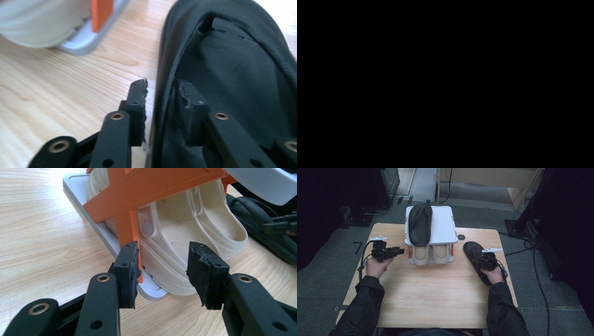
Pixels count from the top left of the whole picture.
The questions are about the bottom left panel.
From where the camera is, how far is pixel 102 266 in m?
0.199

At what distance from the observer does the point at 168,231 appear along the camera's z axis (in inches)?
8.68

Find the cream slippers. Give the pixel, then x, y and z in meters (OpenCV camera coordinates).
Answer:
[182,217], at (0.050, -0.051, 0.225)

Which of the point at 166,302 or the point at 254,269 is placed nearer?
the point at 166,302

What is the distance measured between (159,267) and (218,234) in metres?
0.112

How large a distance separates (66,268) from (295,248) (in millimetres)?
477

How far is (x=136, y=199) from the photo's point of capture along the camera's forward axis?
138 mm

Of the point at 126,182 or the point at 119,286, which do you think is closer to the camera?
the point at 119,286

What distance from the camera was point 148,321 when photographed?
7.13 inches

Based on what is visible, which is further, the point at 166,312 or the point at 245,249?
the point at 245,249

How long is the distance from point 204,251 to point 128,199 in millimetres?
91

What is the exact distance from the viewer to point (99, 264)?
0.655 ft

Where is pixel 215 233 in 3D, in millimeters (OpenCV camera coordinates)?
(101, -28, 229)

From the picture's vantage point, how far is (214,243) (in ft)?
0.660

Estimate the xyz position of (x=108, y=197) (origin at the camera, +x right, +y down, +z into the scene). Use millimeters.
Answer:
(-45, -62, 170)

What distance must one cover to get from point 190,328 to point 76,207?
24.2 centimetres

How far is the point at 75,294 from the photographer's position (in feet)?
0.553

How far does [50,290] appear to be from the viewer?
16.2cm
